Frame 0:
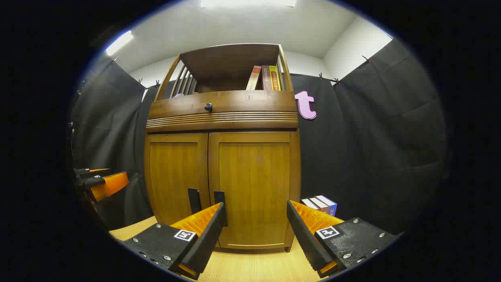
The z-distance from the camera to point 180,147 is 0.383 m.
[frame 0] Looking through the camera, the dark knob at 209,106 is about 0.376 m away.
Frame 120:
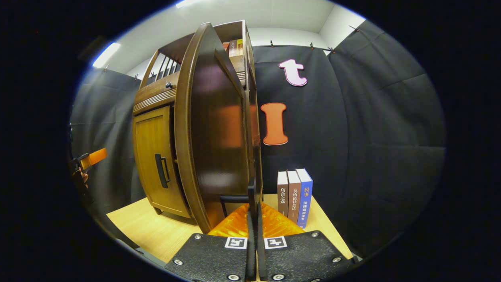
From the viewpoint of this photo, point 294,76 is 0.804 m away.
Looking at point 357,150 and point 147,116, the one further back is point 357,150.
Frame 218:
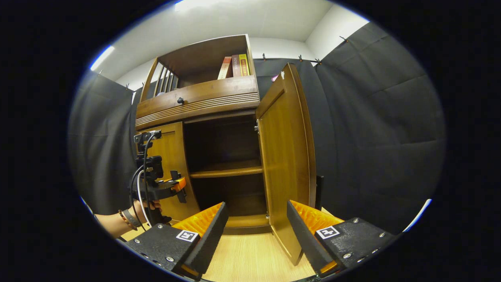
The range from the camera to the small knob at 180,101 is 0.400 m.
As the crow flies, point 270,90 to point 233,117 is 0.254 m.
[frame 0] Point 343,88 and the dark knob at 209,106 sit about 1.312 m from each other.
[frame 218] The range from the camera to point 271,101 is 0.243 m.
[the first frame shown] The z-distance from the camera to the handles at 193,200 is 0.321 m.
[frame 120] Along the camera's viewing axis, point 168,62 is 0.609 m out.
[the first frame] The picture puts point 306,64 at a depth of 1.401 m.
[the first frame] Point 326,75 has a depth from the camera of 1.369 m.
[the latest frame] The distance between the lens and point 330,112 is 0.972 m.
